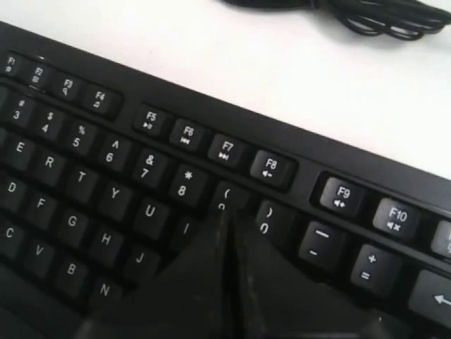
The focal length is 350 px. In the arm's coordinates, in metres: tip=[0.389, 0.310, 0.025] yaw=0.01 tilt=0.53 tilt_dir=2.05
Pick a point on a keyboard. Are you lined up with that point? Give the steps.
Keyboard: pixel (77, 176)
Spot straight below the gripper: (239, 246)
Gap right in the picture ≈ -0.077 m
Gap up in the picture ≈ 0.027 m
Picture right, in the arm's axes = (cos(yaw), sin(yaw)) = (cos(0.01), sin(0.01)) = (1.000, 0.010)
Picture up, in the arm's axes = (-sin(yaw), cos(yaw)) = (-0.010, 1.000)
Move = gap right × picture right + gap up × picture up = -0.077 × (1.000, 0.010) + 0.027 × (-0.010, 1.000) = (-0.077, 0.026) m
Goal = tip + move = (0.389, 0.310) + (-0.077, 0.026) = (0.312, 0.336) m
Distance to move = √((-0.077)² + 0.026²) = 0.081 m
Lined up (within 0.02 m)? 0.081 ≥ 0.02, so no
